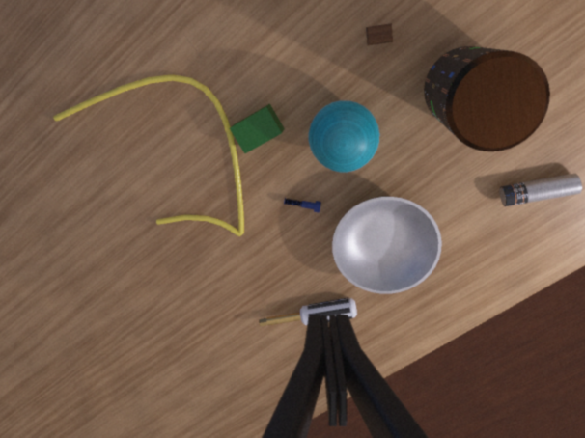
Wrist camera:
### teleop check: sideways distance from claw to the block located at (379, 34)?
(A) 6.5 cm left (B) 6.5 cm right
B

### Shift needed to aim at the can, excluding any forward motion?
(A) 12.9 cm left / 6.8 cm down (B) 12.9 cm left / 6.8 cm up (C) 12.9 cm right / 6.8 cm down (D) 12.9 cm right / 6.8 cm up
D

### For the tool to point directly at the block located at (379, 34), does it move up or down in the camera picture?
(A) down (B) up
B

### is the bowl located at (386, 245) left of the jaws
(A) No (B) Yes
A

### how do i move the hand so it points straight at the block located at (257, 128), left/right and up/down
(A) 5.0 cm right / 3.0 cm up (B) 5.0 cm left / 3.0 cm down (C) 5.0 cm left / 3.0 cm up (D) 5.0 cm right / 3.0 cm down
C

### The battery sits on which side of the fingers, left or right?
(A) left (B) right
B

